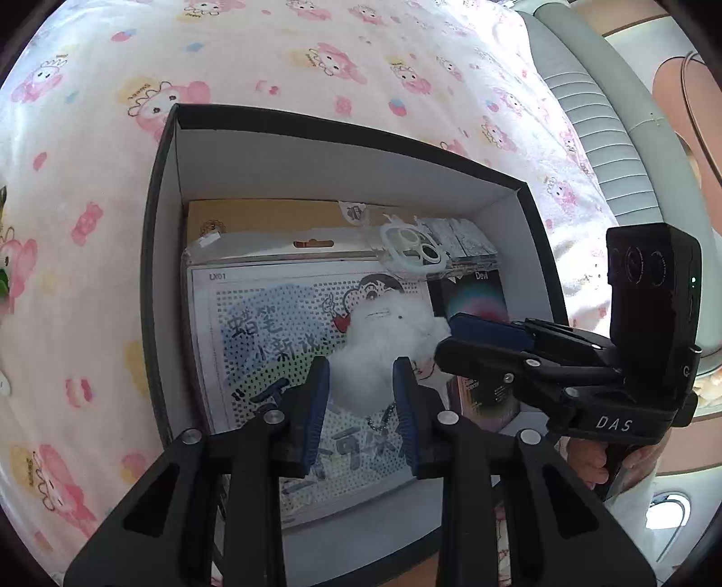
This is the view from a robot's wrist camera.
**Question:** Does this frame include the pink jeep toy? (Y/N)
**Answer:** N

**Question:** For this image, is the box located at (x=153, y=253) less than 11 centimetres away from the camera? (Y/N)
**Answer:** Y

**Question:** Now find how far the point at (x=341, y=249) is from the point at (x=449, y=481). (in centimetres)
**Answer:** 15.3 centimetres

